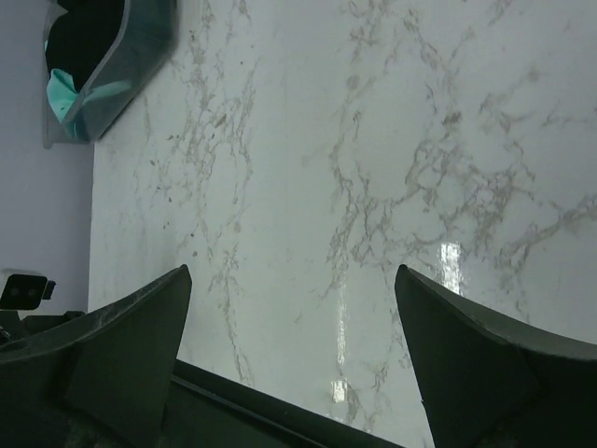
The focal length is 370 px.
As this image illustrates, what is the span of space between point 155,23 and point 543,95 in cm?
48.0

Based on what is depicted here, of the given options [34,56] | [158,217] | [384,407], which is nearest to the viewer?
[384,407]

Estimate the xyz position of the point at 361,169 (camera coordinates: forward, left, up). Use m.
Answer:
(0.294, -0.052, 0.045)

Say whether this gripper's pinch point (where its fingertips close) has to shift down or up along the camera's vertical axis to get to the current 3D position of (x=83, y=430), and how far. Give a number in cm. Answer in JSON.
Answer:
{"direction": "down", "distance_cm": 2.2}

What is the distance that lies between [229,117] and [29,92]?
22.55 inches

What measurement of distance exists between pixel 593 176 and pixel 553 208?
24mm

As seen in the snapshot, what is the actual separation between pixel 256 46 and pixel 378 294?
297 mm

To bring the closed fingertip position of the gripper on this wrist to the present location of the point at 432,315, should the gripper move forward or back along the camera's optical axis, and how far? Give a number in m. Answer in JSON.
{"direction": "back", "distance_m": 0.037}

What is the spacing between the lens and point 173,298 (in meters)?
0.13

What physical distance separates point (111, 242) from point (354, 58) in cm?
56.3

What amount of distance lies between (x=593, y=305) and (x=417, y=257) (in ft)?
0.33

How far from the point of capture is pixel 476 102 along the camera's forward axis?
23.5 cm

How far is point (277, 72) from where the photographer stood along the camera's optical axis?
1.218ft

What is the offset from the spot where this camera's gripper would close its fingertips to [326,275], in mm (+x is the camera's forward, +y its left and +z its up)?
(165, -28, -23)

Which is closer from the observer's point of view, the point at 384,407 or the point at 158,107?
the point at 384,407

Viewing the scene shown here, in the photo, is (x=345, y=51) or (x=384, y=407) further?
(x=345, y=51)

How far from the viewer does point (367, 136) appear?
292 mm

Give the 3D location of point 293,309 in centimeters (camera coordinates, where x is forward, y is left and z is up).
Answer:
(33.9, 0.3, -7.9)

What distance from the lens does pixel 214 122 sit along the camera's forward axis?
449mm

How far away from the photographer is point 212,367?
0.42 metres

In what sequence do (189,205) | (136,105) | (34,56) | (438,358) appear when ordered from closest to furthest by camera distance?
(438,358) → (189,205) → (136,105) → (34,56)

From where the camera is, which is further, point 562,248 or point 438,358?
point 562,248

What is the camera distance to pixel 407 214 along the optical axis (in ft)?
0.87

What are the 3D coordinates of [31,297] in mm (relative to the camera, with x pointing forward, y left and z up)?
(415, 306, -83)

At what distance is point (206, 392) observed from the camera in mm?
433

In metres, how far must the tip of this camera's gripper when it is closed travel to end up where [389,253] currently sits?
0.14

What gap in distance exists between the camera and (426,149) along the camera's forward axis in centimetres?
25.7
